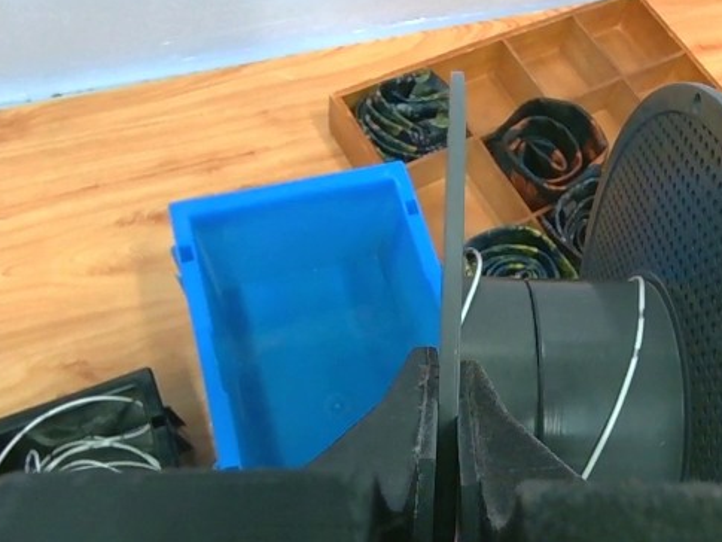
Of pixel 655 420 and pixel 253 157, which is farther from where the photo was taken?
pixel 253 157

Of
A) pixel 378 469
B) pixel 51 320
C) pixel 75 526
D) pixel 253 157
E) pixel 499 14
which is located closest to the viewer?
pixel 75 526

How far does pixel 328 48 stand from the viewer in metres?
0.625

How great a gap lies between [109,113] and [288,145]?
149 mm

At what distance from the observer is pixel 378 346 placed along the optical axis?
494mm

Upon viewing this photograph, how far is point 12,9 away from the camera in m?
0.516

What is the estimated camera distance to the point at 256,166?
22.11 inches

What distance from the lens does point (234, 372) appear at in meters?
0.436

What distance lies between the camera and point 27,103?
0.576 m

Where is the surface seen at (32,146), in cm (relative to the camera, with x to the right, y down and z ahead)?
(-26.0, -9.9, 55.6)

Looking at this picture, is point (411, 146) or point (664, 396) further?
point (411, 146)

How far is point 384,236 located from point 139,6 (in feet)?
0.892

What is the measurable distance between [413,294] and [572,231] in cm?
14.5

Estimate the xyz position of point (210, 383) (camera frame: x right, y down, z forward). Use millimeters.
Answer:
(-81, 62, 365)

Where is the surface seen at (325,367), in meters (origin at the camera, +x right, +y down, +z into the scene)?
(-0.025, 0.072, 0.486)

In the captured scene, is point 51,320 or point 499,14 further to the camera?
point 499,14

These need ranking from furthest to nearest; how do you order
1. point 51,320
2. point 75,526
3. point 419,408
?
point 51,320 → point 419,408 → point 75,526

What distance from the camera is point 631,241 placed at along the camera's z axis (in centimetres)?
19.0

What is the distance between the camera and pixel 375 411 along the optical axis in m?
0.106

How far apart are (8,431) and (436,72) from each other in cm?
42.2

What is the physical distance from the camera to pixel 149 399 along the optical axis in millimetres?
394

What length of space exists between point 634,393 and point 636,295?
30 millimetres

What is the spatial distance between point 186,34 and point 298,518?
1.980ft
